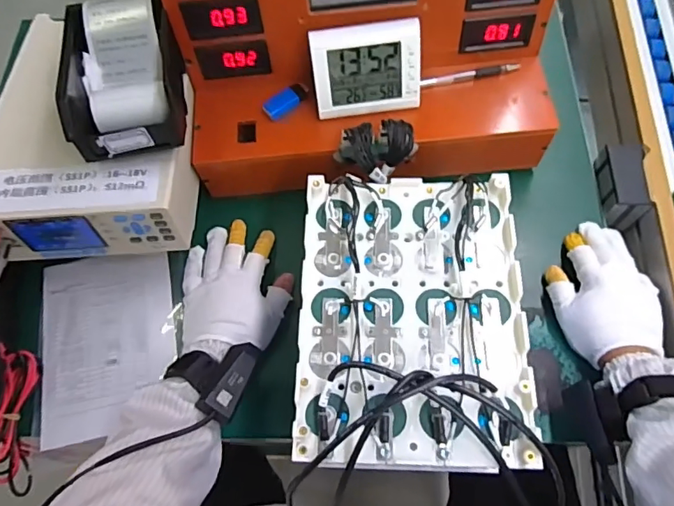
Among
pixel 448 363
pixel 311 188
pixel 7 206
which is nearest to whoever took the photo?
pixel 448 363

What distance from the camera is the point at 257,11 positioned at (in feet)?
1.724

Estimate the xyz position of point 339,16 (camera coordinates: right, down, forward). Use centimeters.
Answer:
(0.2, -24.8, 53.3)

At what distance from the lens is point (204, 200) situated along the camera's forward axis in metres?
0.626

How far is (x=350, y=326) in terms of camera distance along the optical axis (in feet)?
1.339

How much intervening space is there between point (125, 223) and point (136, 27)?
20.9 cm

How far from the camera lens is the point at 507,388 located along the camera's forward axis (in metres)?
0.379

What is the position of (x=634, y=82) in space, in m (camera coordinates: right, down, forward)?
(0.373, -0.214, 0.638)

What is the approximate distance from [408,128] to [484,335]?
212 mm

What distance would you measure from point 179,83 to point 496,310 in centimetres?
41.3

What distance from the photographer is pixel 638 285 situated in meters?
0.523

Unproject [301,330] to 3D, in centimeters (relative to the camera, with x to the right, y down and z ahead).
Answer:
(-2.8, 6.2, 40.6)

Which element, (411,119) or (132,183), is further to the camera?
(411,119)

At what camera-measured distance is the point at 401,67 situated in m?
0.529

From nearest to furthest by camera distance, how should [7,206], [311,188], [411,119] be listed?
[311,188], [7,206], [411,119]

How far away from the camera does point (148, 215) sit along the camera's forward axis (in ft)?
1.629

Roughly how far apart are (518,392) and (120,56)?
0.498 m

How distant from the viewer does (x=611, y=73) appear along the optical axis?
69.2 cm

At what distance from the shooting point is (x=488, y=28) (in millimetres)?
556

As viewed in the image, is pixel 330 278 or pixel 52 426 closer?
pixel 330 278

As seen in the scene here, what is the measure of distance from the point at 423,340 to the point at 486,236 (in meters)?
0.107

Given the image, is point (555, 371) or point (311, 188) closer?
point (311, 188)

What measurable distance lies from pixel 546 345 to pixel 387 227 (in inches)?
9.30
